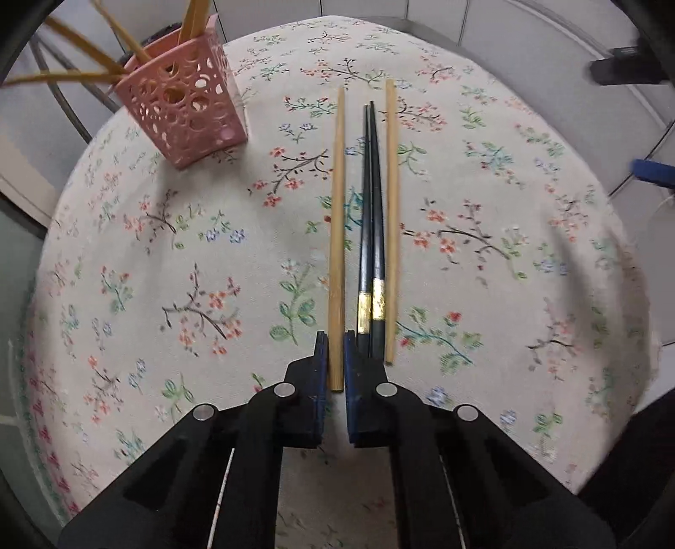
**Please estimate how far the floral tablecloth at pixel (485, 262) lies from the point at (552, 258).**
~6.0 centimeters

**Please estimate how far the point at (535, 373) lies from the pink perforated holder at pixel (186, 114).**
~27.5 centimeters

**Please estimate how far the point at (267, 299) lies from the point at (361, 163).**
~10.5 centimeters

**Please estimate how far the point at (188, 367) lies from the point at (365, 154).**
~17.2 centimeters

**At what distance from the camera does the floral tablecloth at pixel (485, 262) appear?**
~13.3 centimeters

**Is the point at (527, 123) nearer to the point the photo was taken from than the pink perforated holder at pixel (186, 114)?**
no

